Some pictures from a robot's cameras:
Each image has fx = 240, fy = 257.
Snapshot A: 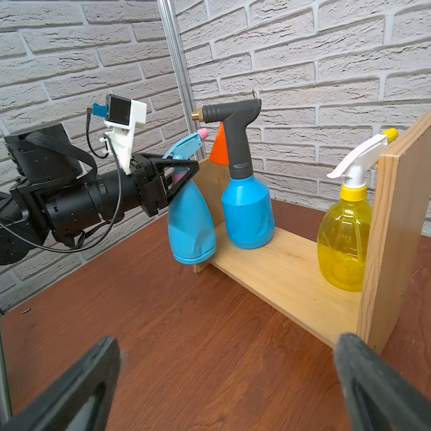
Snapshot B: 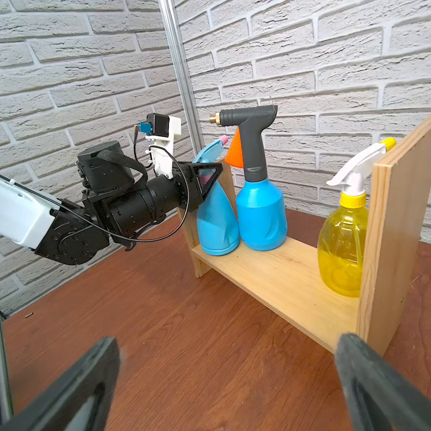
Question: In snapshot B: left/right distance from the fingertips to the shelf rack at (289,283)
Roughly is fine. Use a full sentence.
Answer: The left-right offset of the shelf rack at (289,283) with respect to the end effector is 10 centimeters right.

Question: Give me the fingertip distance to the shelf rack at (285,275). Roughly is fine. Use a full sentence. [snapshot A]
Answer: The shelf rack at (285,275) is located 33 centimeters from the end effector's fingertips.

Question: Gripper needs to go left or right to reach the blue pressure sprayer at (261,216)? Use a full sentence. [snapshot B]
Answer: The blue pressure sprayer at (261,216) lies to the gripper's right.

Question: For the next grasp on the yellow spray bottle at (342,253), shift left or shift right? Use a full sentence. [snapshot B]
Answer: To line up with the yellow spray bottle at (342,253), the gripper must shift right.

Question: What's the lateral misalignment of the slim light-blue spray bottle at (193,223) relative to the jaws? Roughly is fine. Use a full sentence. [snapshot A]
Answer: Compared with the fingertips, the slim light-blue spray bottle at (193,223) sits off to the side by 7 centimeters left.

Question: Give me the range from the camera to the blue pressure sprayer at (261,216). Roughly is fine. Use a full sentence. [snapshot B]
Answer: The photo places the blue pressure sprayer at (261,216) at a depth of 44 centimeters.

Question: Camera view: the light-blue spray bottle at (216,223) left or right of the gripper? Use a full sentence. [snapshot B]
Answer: Horizontally, the light-blue spray bottle at (216,223) is offset from the gripper to the left.

